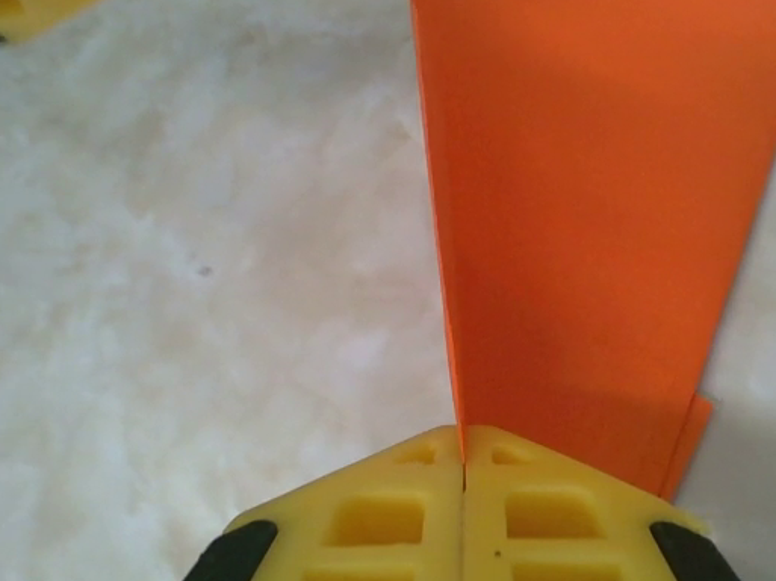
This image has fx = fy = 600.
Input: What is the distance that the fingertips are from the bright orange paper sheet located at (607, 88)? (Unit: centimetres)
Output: 9.8 cm
